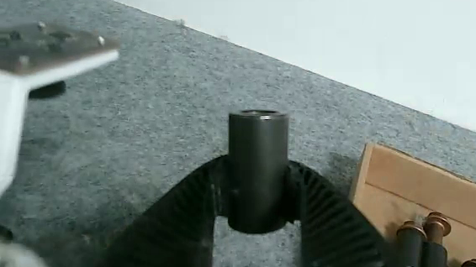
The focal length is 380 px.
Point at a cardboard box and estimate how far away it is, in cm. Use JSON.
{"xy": [398, 187], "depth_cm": 31.2}
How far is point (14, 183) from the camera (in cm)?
23.7
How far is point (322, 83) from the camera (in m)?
0.45
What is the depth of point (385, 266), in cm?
8.1
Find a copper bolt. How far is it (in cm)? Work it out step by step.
Pixel: (437, 227)
Endpoints: (425, 222), (448, 233)
Apparent span = √((448 - 425)² + (233 - 222)²) = 25 px
Physical span ≈ 1.8 cm
Distance from the camera = focal length × physical span / apparent span = 380 × 1.8 / 25 = 27.4 cm
